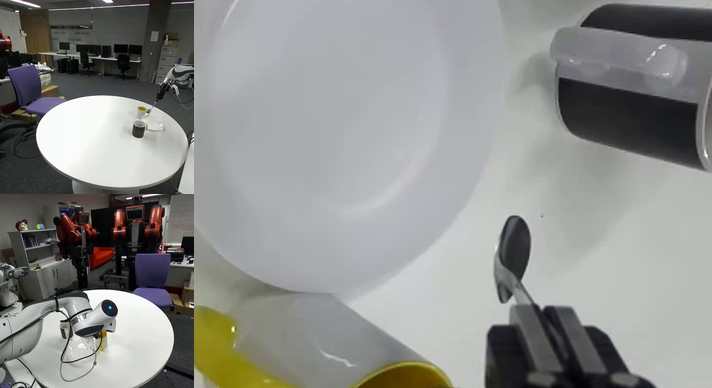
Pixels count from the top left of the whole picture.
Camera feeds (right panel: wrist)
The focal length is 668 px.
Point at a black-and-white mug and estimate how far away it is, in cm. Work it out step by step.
Location: (637, 120)
Edges: (661, 160), (671, 6)
Span in the image = sqrt((671 - 661)**2 + (160 - 6)**2) = 154 px
Physical span ~ 8.5 cm
Distance from the camera = focal length * physical span / span in the image = 668 * 8.5 / 154 = 36.9 cm
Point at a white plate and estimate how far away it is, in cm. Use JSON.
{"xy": [330, 74], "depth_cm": 30.9}
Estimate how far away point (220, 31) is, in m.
0.268
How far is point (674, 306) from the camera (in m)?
0.630
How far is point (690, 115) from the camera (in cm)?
34.9
